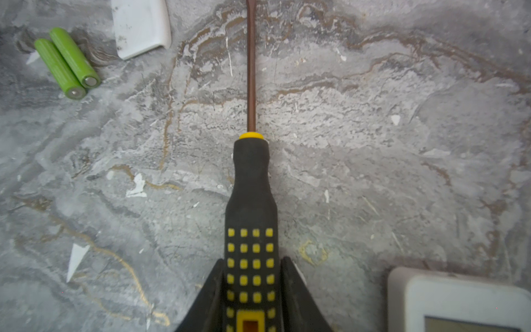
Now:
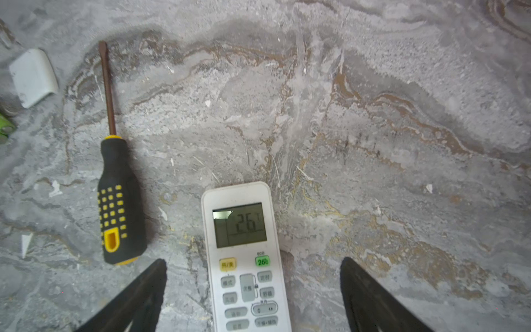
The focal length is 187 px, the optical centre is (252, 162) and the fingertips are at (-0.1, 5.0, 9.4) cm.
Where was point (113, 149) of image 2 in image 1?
[259, 158]
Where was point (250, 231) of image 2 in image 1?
out of view
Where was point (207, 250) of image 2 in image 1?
out of view
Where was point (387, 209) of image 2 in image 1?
out of view
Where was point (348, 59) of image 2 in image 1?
out of view
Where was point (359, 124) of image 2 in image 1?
out of view
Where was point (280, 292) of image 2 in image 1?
out of view
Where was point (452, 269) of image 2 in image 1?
out of view
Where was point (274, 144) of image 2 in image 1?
[506, 214]
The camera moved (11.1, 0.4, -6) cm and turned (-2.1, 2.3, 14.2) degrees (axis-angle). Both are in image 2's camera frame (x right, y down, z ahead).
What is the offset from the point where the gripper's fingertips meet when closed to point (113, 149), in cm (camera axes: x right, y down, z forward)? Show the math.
Match in image 1: (259, 158)
Lens distortion: small
With the camera's turn undone = (259, 158) rotated by (2.1, -2.3, -14.2) degrees = (250, 151)
Disparity in x = 250 - 113 = 137 px
Pixels from centre = 250 - 252 = -2 px
Depth = (focal length * move right - pixels from centre * move ahead) / disparity = (187 * 11.1 - (-2) * (-6)) / 137 = (2075.7 - 12) / 137 = 2063.7 / 137 = 15.1 cm
Right of the camera = (x - centre x) * depth / focal length = (113 - 252) * 15.1 / 187 = -11.2 cm
Down from the camera = (y - centre y) * depth / focal length = (149 - 162) * 15.1 / 187 = -1.0 cm
From the fingertips = (right, down, depth) - fingertips = (-11.2, -1.0, 15.1) - (-0.1, 5.0, 9.4) = (-11.1, -6.0, 5.7) cm
Between the fingers? no
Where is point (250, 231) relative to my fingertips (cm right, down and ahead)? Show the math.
Match in image 1: out of view, so can't triangulate
Depth ≈ 14.2 cm
Right of the camera ≈ -0.1 cm
Down from the camera ≈ 4.9 cm
From the fingertips = (right, down, depth) - fingertips = (-0.1, 4.9, 14.2) - (-0.1, 5.0, 9.4) = (0.0, -0.1, 4.8) cm
Between the fingers? no
